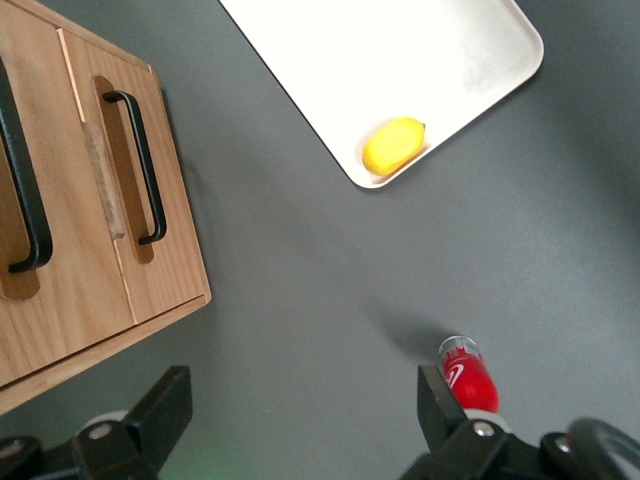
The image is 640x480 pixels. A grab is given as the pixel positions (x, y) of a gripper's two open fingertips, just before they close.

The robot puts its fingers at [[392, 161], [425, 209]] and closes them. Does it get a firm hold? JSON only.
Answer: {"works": false, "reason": "finger_hits_object"}

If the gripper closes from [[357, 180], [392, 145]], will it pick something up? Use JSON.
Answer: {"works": false, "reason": "finger_hits_object"}

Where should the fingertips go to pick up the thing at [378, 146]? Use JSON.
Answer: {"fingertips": [[377, 123], [411, 169]]}

